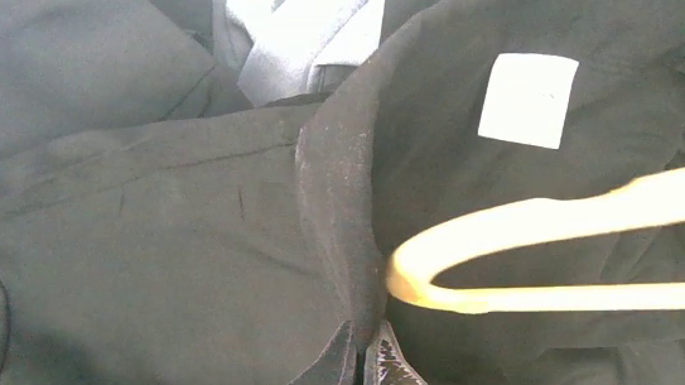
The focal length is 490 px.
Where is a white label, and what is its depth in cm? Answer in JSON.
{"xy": [529, 100], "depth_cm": 18.3}
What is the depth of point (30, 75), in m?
0.223
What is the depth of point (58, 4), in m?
0.221
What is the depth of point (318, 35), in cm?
22.0
